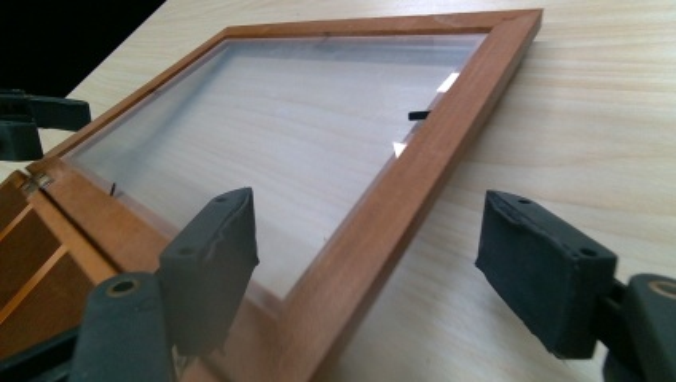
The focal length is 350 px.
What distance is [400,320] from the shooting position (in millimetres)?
127

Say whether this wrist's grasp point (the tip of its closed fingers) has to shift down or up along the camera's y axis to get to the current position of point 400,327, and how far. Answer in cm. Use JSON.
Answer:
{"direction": "down", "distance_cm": 4.3}

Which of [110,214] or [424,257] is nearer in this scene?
[424,257]

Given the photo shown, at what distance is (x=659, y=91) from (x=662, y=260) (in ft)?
0.235

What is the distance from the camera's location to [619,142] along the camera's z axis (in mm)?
130

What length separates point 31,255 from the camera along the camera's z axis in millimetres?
187

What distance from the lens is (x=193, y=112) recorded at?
278mm

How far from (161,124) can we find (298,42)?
0.133 m

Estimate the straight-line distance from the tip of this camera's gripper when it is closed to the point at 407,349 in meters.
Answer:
0.052

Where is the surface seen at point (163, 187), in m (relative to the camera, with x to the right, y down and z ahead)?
(-0.118, -0.002, 0.234)

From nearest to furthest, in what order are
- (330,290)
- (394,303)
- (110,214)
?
(330,290), (394,303), (110,214)

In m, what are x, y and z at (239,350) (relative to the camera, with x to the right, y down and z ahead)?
(-0.023, 0.037, 0.080)

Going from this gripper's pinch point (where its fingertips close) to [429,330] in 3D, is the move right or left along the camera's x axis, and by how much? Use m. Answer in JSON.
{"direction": "right", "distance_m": 0.023}

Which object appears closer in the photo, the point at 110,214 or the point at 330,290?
the point at 330,290

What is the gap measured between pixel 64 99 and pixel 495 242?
1.042ft

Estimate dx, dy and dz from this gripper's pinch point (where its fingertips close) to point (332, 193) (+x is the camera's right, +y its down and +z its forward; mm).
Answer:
(-11, -5, 61)

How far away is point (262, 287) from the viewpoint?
0.505 feet

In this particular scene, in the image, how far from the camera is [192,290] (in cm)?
6.7

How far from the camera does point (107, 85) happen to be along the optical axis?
405 mm

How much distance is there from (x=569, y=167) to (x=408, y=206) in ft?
0.260

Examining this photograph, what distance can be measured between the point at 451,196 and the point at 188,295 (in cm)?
11.1

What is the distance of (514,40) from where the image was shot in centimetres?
16.1

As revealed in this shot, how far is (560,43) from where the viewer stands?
0.167 m

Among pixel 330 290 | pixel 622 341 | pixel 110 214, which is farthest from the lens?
pixel 110 214

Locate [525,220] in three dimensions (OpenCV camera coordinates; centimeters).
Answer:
(4.3, 0.7, 7.8)

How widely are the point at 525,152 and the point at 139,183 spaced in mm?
244

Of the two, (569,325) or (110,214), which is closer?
(569,325)
